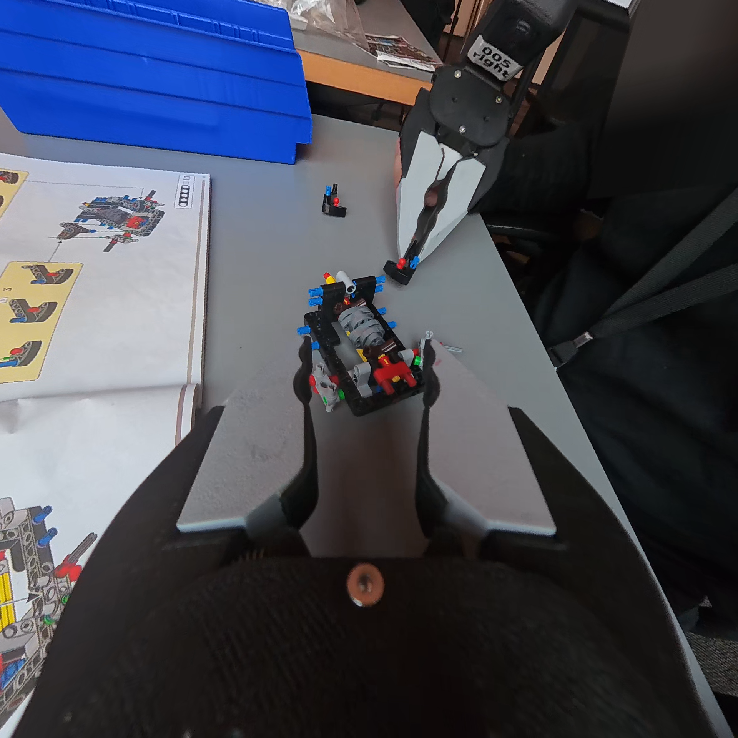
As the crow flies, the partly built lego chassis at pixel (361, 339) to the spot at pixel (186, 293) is 130 millimetres.
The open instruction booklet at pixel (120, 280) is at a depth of 214 millimetres.
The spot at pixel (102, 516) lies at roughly 129 millimetres from the camera.
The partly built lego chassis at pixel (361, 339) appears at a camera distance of 200 millimetres.
